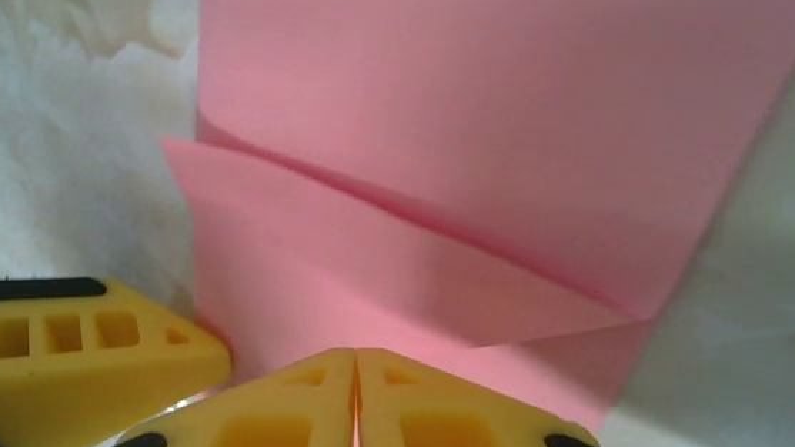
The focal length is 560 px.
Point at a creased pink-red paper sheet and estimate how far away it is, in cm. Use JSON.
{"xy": [504, 40], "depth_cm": 8.1}
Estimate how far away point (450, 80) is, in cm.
8.8
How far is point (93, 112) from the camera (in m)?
0.148
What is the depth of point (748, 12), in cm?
6.4
